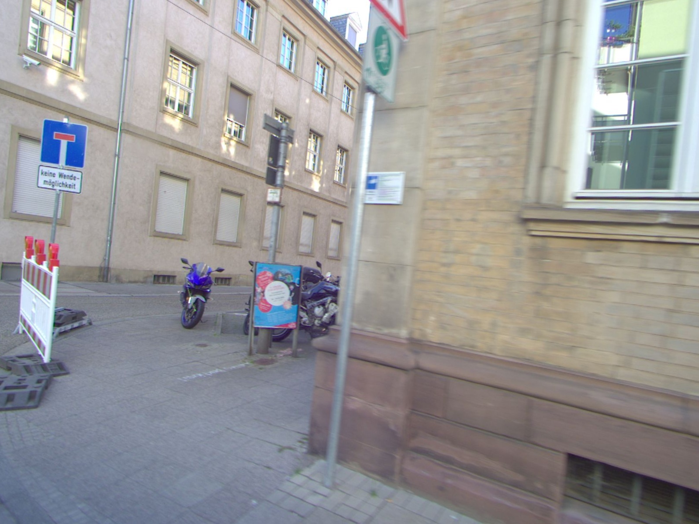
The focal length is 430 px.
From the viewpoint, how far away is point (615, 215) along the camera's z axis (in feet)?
7.70

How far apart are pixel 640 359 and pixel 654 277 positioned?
1.36 ft

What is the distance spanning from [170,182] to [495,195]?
14.9 m

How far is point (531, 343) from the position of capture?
8.40 ft

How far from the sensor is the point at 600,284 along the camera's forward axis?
241cm

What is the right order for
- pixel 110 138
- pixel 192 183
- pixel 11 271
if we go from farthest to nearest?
pixel 192 183 → pixel 110 138 → pixel 11 271

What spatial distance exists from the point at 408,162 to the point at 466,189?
43cm

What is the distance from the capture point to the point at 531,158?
2626 millimetres

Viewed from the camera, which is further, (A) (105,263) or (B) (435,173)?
(A) (105,263)

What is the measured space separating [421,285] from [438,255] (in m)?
0.22

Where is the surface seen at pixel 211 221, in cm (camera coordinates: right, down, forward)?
(-554, -155, 1708)

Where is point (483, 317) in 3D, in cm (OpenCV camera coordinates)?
(83, 33, 271)

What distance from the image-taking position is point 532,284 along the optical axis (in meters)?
2.59

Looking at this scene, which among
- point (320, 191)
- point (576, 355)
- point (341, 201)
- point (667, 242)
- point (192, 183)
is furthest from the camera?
point (341, 201)

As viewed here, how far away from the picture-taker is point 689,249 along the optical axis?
223 cm

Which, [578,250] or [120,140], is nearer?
[578,250]

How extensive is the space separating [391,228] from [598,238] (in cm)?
120

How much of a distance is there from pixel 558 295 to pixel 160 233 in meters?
14.8

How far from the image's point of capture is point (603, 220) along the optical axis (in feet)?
7.75

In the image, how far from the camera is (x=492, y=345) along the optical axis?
267cm

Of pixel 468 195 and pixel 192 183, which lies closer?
pixel 468 195

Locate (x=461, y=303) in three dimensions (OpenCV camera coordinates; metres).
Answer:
(0.71, 0.25, 2.77)

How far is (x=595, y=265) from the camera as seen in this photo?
8.00 feet
